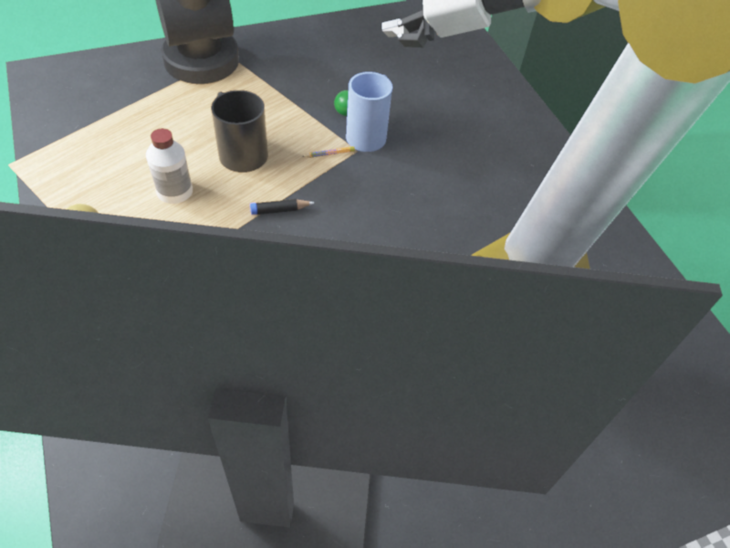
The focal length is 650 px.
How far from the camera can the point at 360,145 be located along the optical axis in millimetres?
1070

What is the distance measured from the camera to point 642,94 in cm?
47.7

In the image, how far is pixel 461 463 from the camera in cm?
58.5

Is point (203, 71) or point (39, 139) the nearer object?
point (39, 139)

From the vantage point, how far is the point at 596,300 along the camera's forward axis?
37.1cm

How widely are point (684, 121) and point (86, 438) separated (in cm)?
59.2

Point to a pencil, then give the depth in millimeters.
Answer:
(329, 152), 1060 millimeters

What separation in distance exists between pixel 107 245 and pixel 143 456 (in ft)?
1.498

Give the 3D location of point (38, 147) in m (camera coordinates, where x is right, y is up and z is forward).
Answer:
(-0.519, 0.201, 1.037)

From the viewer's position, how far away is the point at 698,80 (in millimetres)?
420

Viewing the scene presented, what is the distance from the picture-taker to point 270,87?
1159mm

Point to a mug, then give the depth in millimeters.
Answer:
(368, 111), 1012 millimeters

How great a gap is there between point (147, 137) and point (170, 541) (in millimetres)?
646

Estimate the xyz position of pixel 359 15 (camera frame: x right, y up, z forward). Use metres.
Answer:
(-0.012, 0.522, 1.313)

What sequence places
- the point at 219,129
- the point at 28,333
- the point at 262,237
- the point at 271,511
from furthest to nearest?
1. the point at 219,129
2. the point at 271,511
3. the point at 28,333
4. the point at 262,237

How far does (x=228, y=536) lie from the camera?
69.8cm

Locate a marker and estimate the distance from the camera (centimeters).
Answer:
[277,206], 97.2 centimeters

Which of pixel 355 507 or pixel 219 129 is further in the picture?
pixel 219 129

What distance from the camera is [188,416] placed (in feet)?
1.829

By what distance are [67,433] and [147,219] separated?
0.354 m
